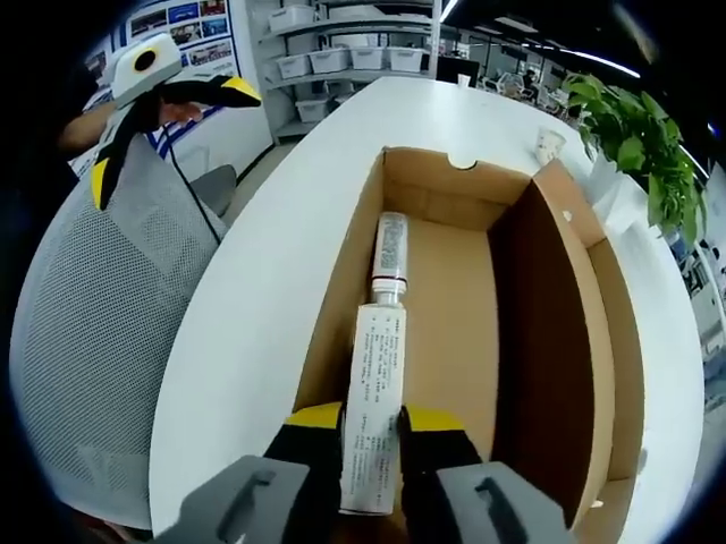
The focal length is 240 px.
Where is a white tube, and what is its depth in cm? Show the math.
Pixel: (390, 249)
Edge pixels: (374, 258), (406, 258)
Apparent size = 406 − 374 = 32 px
Physical size ≈ 2.6 cm
Depth = focal length × physical size / apparent size = 240 × 2.6 / 32 = 19.5 cm
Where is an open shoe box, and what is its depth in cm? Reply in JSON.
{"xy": [564, 340], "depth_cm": 11.9}
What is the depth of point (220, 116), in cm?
110.4
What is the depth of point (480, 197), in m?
0.215
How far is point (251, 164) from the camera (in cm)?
170.8
